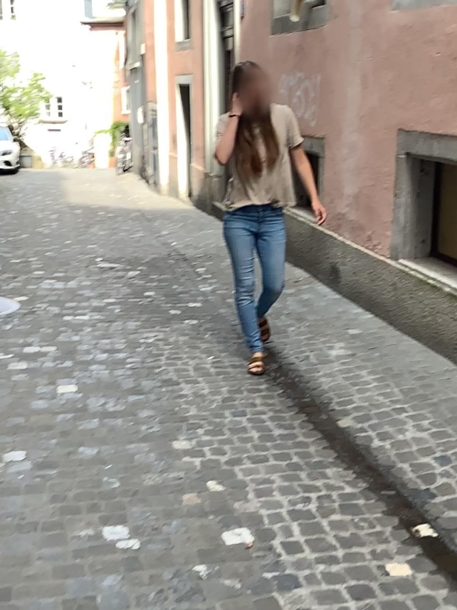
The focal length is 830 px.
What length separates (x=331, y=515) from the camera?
3.05 meters

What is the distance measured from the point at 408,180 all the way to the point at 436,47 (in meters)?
0.88

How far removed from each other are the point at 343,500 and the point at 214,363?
171cm

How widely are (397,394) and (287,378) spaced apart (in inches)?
24.9

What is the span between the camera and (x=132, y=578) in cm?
260

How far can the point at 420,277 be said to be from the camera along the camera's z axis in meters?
4.79

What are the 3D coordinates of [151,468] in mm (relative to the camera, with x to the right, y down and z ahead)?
(-314, 670, 3394)

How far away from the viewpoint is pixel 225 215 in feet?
14.8

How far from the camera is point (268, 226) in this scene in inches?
175

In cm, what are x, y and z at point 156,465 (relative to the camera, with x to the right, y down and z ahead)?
(-30, 66, 343)

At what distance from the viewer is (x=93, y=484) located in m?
3.23

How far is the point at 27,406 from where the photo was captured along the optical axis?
13.1ft

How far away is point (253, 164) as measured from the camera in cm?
435

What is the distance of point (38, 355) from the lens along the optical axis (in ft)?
15.5

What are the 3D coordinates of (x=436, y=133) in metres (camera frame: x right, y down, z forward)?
(1.10, -0.91, 4.40)
